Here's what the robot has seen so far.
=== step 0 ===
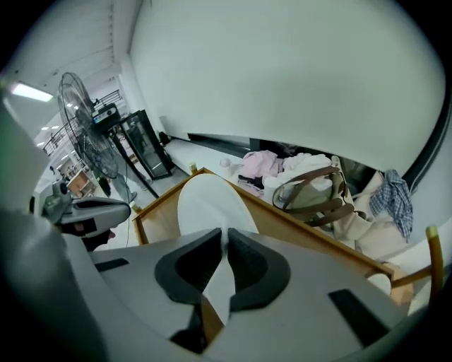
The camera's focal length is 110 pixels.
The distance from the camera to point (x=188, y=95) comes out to 67.2 centimeters.
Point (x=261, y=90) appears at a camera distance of 39.1 centimeters.
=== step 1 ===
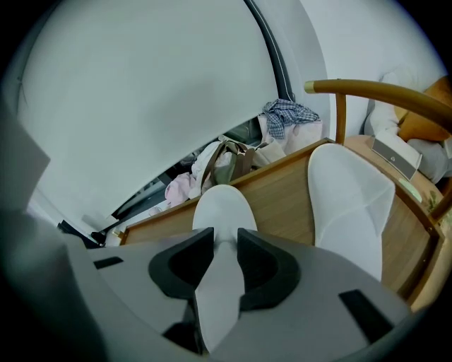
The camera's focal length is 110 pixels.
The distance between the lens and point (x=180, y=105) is 41.3 centimeters.
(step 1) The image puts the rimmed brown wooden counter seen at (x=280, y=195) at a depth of 16.0 centimeters.
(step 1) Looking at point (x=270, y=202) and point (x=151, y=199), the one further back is point (x=151, y=199).
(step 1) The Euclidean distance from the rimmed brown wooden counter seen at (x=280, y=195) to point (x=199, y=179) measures 40.6 centimeters.
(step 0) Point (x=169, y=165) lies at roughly 163.7 centimeters from the camera.
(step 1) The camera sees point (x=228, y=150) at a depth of 49.0 centimeters.
